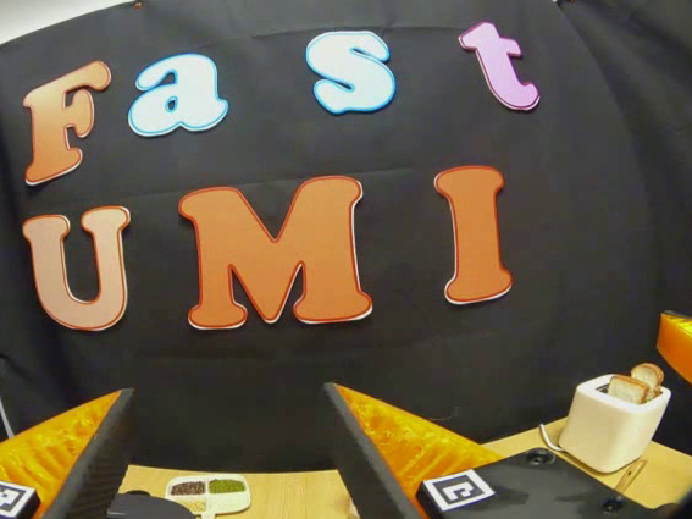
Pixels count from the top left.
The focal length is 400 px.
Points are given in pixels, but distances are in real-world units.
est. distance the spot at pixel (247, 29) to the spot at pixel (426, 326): 82.5 cm.
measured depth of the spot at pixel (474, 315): 80.4 cm.
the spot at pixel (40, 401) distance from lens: 75.6 cm.
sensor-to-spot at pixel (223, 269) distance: 70.6 cm.
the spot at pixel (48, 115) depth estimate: 70.0 cm.
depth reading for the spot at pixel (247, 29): 72.3 cm.
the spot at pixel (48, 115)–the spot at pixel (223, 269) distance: 66.0 cm.
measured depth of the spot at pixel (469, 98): 78.2 cm.
